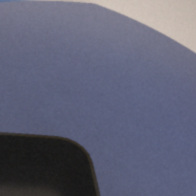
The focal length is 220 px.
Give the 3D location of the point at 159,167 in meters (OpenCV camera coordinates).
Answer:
(0.072, 0.072, 0.237)

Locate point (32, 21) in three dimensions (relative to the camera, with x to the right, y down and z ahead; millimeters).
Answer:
(-155, -205, 545)

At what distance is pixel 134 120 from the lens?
0.294 metres

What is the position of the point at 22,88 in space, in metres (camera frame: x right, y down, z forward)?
(-0.095, -0.014, 0.273)

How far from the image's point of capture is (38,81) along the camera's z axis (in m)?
0.298

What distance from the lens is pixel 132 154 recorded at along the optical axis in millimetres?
237

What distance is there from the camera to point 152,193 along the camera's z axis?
0.663ft

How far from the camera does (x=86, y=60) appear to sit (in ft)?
1.338

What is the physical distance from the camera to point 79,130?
23.9 cm

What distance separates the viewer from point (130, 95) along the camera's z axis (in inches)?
13.72

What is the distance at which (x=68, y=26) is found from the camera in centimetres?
58.0

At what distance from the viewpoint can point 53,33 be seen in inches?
19.38
